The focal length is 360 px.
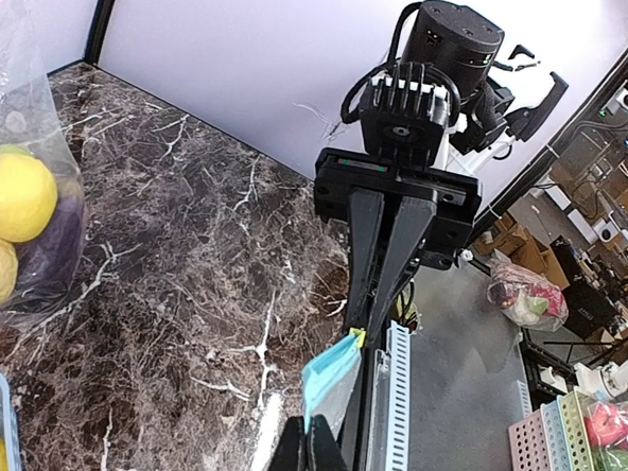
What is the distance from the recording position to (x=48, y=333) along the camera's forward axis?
0.299 m

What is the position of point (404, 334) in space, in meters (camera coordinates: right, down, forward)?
(0.153, 0.166, 0.584)

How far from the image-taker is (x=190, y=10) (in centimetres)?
62.6

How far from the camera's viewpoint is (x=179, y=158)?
23.23 inches

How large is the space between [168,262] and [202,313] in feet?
0.268

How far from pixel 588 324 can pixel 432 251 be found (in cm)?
389.1

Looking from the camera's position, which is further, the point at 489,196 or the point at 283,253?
the point at 489,196

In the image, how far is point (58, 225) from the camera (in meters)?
0.278

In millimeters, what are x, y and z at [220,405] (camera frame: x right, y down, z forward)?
(-101, 185, 357)

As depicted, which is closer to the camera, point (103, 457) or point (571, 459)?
point (103, 457)

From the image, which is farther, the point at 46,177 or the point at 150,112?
the point at 150,112

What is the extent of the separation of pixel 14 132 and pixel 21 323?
200 mm

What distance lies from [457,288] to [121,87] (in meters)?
0.850

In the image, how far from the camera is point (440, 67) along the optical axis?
20.2 cm

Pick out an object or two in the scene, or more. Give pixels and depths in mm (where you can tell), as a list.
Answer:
- strip (332,382)
- purple eggplant (51,246): 273 mm

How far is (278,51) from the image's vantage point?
66.4cm

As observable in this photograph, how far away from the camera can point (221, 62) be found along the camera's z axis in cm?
69.0

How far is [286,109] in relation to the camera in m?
0.739
